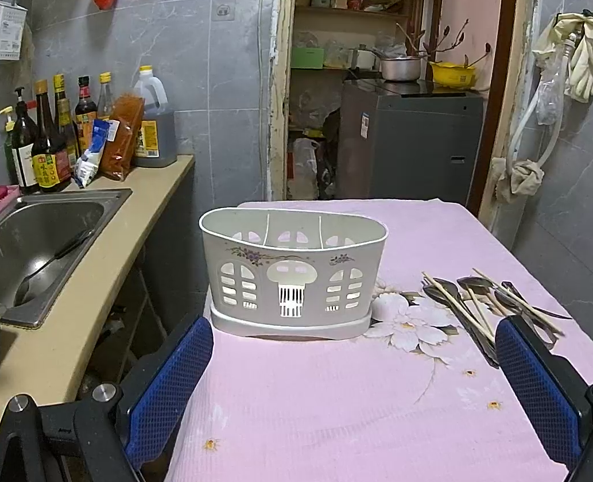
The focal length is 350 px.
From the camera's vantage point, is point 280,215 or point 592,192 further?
point 592,192

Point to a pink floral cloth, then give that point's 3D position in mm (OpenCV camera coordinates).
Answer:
(360, 450), at (48, 184, 267)

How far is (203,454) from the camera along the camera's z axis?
0.860 ft

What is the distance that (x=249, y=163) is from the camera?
94.5 cm

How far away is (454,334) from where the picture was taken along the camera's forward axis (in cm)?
37.8

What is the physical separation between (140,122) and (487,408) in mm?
866

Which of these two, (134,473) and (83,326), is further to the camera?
(83,326)

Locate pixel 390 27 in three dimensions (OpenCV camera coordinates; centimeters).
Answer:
(55.6, -135.5, 189.4)

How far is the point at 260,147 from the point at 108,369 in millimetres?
690

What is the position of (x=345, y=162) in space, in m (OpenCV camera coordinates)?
(0.233, -0.374, 1.656)

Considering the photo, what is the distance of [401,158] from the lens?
4.356 feet

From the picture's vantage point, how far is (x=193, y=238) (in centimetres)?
104.9

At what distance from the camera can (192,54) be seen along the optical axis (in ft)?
2.558

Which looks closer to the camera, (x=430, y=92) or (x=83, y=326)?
(x=83, y=326)

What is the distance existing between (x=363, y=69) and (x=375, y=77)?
0.103m

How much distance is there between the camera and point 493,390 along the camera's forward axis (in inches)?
11.94

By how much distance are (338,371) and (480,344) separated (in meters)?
0.169

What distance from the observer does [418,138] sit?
4.242ft
